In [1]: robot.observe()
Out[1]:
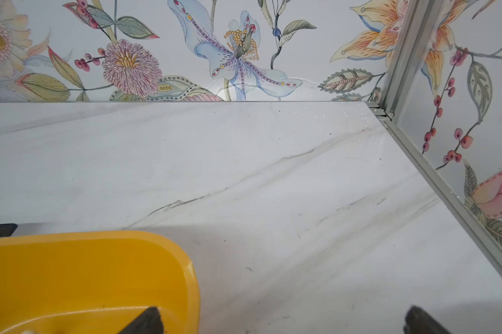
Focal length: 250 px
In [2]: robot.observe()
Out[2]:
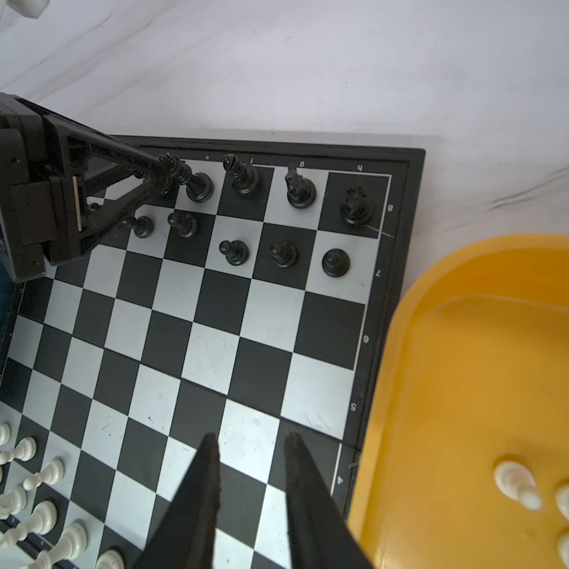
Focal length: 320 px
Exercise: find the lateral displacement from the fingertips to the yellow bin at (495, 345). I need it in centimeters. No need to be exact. Roughly 13 centimeters to the right for the yellow bin at (495, 345).
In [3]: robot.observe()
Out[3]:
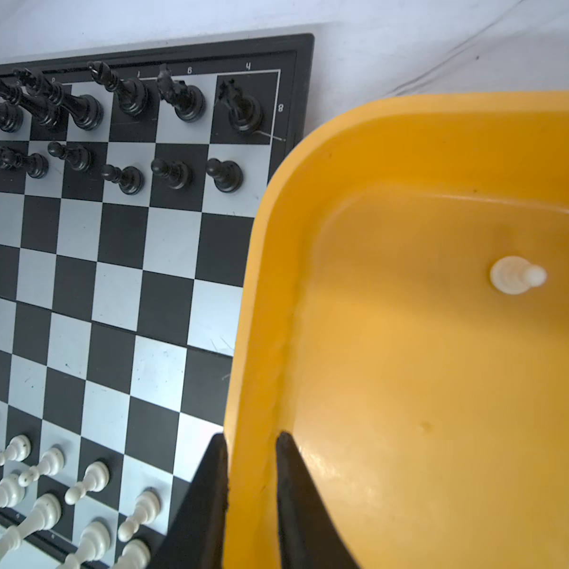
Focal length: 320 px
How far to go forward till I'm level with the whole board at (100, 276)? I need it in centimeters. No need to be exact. Still 12 centimeters.
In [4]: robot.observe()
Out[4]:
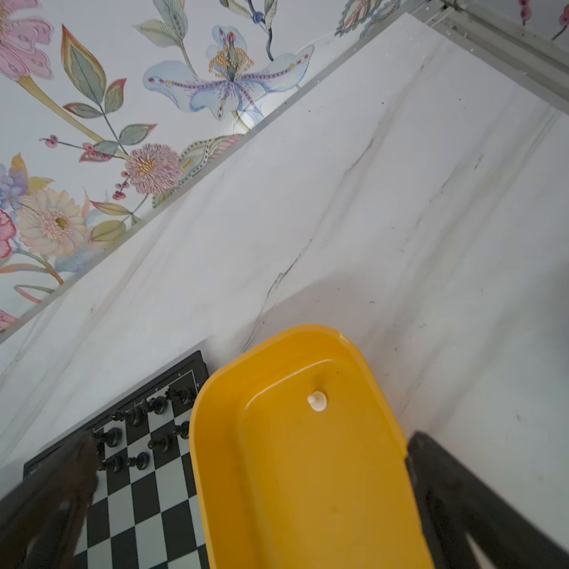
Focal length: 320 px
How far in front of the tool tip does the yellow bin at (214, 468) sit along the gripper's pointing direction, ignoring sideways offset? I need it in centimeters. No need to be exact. 11 centimeters ahead.
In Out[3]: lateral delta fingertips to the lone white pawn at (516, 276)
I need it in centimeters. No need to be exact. I'd say 12 centimeters to the right.
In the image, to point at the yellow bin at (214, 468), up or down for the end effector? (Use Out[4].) Shift down.
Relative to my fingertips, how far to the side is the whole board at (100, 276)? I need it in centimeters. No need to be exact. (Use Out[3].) Maybe 9 centimeters to the left.
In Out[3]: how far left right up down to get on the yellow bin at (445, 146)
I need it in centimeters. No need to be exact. Move 8 centimeters to the right and 7 centimeters up to align with the yellow bin at (445, 146).
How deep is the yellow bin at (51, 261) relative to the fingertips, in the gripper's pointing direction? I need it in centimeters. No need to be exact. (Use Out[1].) About 5 centimeters.
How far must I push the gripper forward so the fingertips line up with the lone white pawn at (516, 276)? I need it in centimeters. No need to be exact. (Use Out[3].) Approximately 6 centimeters.
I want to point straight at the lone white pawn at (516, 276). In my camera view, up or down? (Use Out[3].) Up, in the image.
